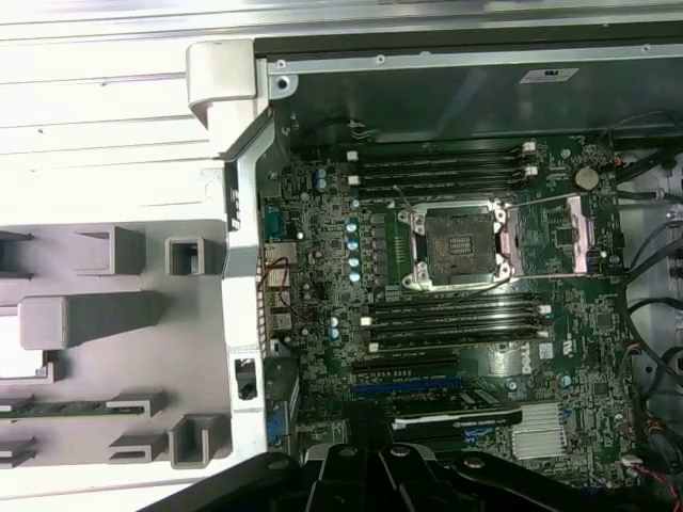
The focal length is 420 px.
The camera is separated from pixel (152, 198) by 37 cm.
The z-distance from the camera to pixel (312, 408) is 35 cm.
In camera coordinates, pixel (429, 401) has a depth of 31 cm.
Between pixel (418, 464) and pixel (333, 368), the object deeper in the scene is pixel (333, 368).
From the look of it, pixel (342, 277) is 36 cm from the camera.
Taking depth into account, pixel (342, 277) and pixel (418, 464) are 25 cm apart.
